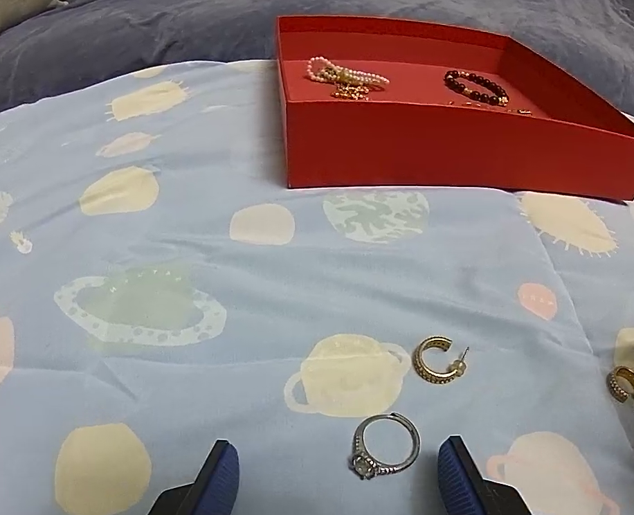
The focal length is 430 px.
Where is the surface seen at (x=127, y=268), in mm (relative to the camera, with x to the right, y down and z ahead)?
(-81, 2, 173)

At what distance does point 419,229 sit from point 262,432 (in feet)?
0.398

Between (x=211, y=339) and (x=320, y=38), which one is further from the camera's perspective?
(x=320, y=38)

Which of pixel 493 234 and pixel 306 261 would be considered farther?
pixel 493 234

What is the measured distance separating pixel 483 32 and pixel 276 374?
0.413 metres

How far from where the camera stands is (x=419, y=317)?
15.9 centimetres

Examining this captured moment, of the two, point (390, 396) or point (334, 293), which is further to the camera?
point (334, 293)

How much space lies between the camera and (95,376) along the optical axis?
0.437ft

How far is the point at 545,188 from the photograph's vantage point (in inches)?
9.28

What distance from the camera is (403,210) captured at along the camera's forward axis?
20.8cm

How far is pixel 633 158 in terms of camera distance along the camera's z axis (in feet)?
0.716

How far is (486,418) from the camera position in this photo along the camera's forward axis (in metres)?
0.128

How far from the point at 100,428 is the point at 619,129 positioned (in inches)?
13.96

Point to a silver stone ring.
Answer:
(384, 456)

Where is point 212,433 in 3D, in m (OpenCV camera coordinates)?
(-0.033, 0.053, 0.121)

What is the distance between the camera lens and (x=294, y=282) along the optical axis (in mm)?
170

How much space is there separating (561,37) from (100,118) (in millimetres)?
971

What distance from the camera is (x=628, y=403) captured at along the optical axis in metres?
0.131

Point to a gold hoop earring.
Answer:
(436,360)
